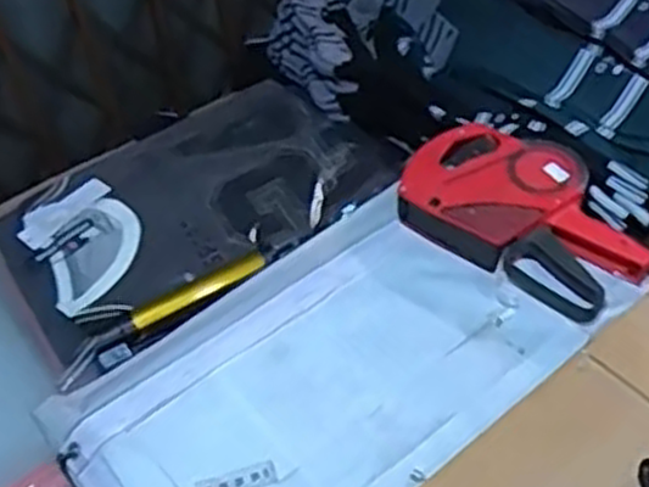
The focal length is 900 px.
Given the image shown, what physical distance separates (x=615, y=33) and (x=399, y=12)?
26.7 cm

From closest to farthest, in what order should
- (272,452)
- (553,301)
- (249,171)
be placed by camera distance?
(272,452) < (553,301) < (249,171)

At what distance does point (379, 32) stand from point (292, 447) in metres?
0.631

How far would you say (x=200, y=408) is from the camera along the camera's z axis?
2.343ft

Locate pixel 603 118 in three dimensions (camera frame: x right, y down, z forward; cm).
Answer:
(30.9, -13.8, 100.0)

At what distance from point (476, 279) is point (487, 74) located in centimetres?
36.1

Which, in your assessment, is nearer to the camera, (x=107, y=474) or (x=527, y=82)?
(x=107, y=474)

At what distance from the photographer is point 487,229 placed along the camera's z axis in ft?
2.541

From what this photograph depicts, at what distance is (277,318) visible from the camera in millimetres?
772

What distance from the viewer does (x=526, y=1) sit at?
1.113 metres

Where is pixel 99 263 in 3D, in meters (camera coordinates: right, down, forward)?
(-0.223, 0.020, 0.897)

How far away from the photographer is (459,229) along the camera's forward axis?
782 millimetres

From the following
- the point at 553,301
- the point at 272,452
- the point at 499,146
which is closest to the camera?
the point at 272,452

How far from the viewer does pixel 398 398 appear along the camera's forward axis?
71.5 centimetres

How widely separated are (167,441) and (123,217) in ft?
1.032

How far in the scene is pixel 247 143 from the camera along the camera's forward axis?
39.30 inches

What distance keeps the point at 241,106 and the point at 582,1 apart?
43.4cm

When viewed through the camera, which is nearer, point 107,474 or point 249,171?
point 107,474

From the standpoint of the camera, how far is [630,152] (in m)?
0.968

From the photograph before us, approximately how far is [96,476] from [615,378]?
40.4 centimetres

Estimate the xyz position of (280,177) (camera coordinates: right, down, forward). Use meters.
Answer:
(-0.046, -0.070, 0.957)

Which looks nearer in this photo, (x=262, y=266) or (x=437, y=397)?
(x=437, y=397)

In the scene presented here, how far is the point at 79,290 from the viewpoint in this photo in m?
0.879
